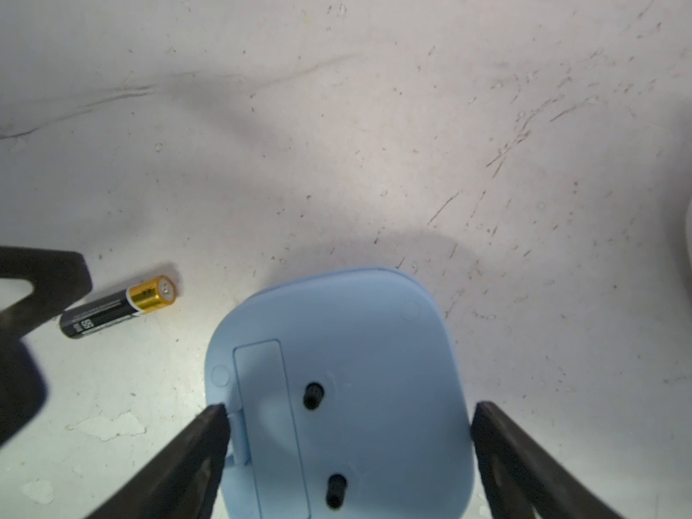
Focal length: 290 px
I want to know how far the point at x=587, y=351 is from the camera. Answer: 13.3 centimetres
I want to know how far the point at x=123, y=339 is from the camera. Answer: 14.5 centimetres
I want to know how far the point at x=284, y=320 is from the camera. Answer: 10.2 centimetres
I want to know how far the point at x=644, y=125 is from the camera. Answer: 13.3 centimetres
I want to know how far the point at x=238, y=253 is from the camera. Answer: 14.2 centimetres
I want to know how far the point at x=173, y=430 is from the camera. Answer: 14.3 centimetres
